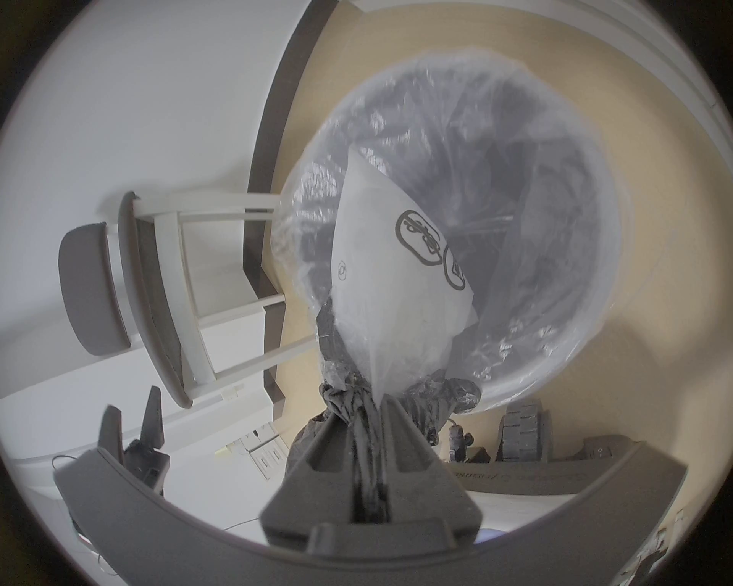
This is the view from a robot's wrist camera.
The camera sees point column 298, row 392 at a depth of 989 mm.
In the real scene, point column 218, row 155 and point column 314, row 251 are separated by 667 mm, point to point.
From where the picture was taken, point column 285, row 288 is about 775 mm away.
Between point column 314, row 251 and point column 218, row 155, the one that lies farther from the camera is point column 218, row 155.
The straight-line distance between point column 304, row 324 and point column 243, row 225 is 483 mm.
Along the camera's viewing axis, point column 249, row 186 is 619 mm out.
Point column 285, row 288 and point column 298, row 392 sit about 604 mm from each other.
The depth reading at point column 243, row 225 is 712 mm.
